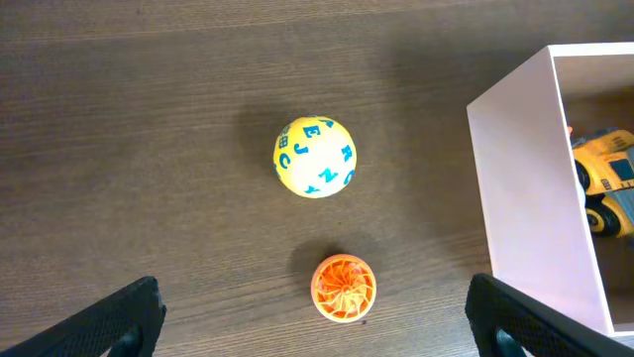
The approach depth from the fingertips to the container at (520, 198) is about 146 mm.
In this image, the ribbed orange ball at (345, 288) sits on the gripper's right.
The distance from the fingertips to the lettered yellow ball at (314, 157) is 145 mm.
With the gripper as reference, the container at (520, 198) sits to the right.
